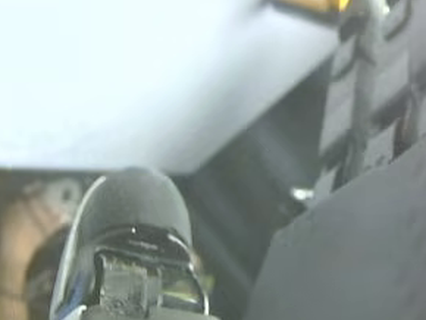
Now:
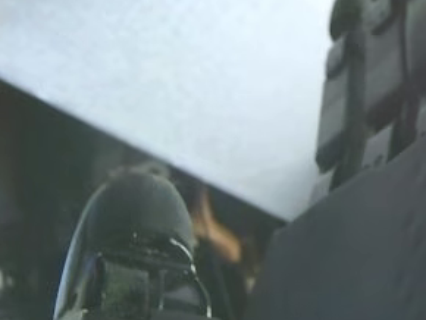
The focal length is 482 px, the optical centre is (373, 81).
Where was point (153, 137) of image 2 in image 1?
out of view
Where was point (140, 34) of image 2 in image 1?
out of view
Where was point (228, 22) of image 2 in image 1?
out of view
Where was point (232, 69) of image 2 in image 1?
out of view
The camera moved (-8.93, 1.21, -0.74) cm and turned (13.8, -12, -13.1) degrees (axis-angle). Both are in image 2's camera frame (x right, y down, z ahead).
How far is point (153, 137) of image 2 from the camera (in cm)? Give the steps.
Same point in image 1: out of view, so can't triangulate
Estimated depth: about 34.7 cm
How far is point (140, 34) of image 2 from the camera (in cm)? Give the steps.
Same point in image 1: out of view, so can't triangulate
Estimated depth: about 27.0 cm
